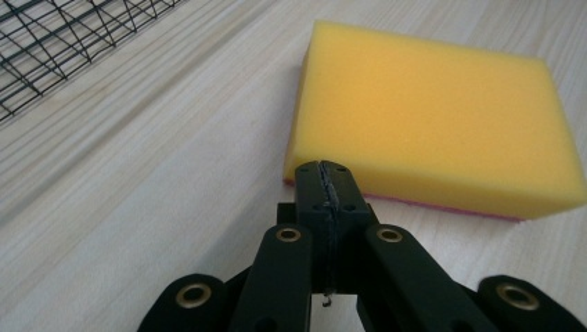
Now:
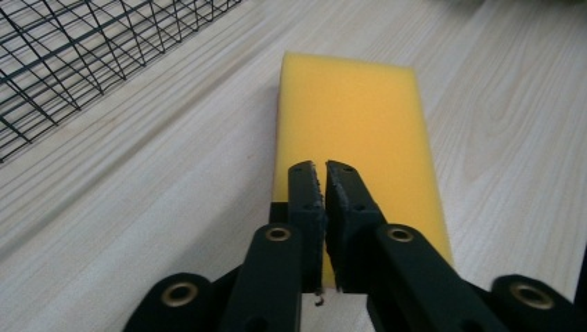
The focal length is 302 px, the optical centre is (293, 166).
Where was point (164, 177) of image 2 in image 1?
[160, 147]
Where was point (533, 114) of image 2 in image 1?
[562, 68]
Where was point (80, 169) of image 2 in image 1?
[69, 141]
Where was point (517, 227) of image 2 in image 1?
hidden
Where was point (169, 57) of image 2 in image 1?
[162, 23]
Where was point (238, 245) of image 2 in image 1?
[245, 216]
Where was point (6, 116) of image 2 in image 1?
out of view
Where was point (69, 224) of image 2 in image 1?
[58, 199]
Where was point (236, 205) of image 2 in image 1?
[240, 173]
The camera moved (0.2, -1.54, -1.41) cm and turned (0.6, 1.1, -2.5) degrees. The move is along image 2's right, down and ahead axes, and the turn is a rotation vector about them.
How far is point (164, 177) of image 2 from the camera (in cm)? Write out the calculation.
Same point in image 1: (160, 147)
Lens distortion: small
Corrected for the turn = (160, 147) rotated by (-0.6, -1.1, 2.5) degrees = (154, 144)
Disparity in y = 144 − 177 = -33 px
Pixels from centre = 144 − 166 = -22 px
Depth = (focal length × move down − pixels from centre × move ahead) / disparity = (302 × (-1.54) − (-22) × (-1.41)) / (-33) = (-465.08 − 31.02) / (-33) = -496.1 / (-33) = 15.0 cm
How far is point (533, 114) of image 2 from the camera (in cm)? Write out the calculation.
Same point in image 1: (562, 68)
Lens distortion: small
Corrected for the turn = (562, 68) rotated by (-0.6, -1.1, 2.5) degrees = (555, 85)
Disparity in y = 85 − 114 = -29 px
Pixels from centre = 85 − 166 = -81 px
Depth = (focal length × move down − pixels from centre × move ahead) / disparity = (302 × (-1.54) − (-81) × (-1.41)) / (-29) = (-465.08 − 114.21) / (-29) = -579.29 / (-29) = 20.0 cm
